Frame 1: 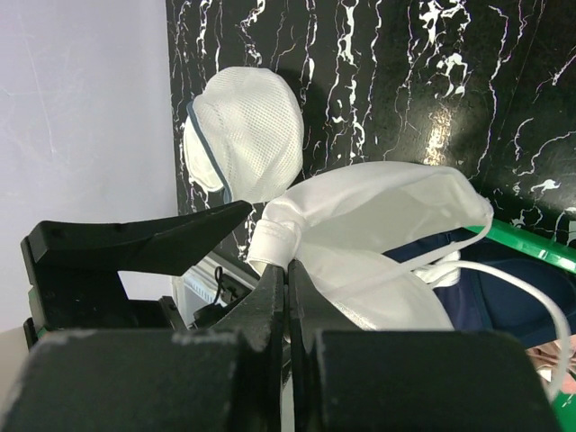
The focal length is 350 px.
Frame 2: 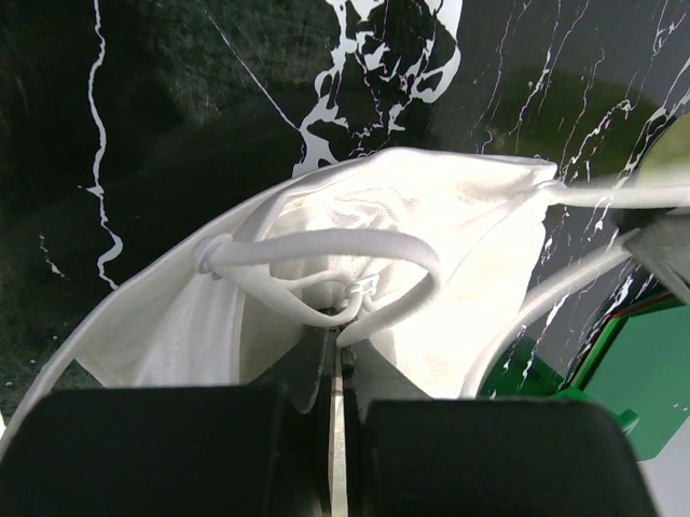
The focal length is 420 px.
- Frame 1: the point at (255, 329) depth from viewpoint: 7.6 cm
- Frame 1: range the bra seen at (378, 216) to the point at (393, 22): 28.5 cm
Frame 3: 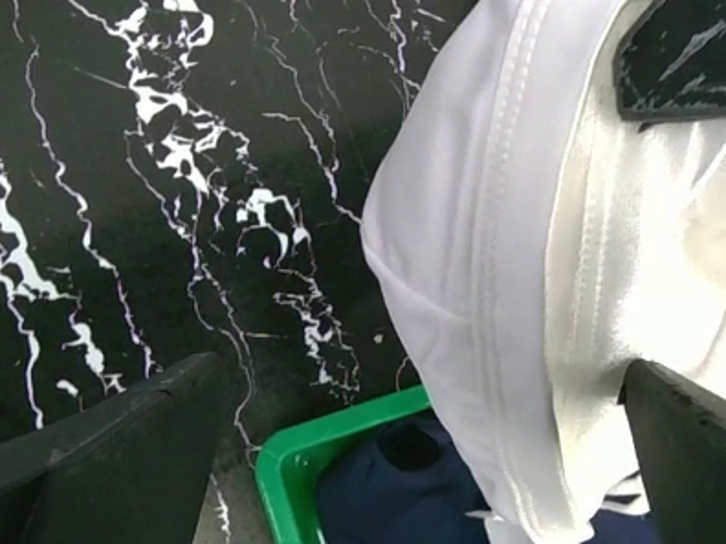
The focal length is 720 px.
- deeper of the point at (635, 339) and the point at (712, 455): the point at (635, 339)
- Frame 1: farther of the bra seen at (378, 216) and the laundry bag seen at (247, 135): the laundry bag
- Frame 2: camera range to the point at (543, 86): 17.3 cm
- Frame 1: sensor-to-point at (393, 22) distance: 38.1 cm
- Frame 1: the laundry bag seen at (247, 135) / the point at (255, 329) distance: 40.4 cm
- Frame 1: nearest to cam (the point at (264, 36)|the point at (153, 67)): the point at (264, 36)
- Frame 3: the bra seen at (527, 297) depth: 11.9 cm
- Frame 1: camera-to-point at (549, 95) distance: 31.2 cm
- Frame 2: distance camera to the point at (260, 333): 13.2 cm
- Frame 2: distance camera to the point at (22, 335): 10.6 cm
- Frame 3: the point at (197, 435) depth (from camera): 13.5 cm
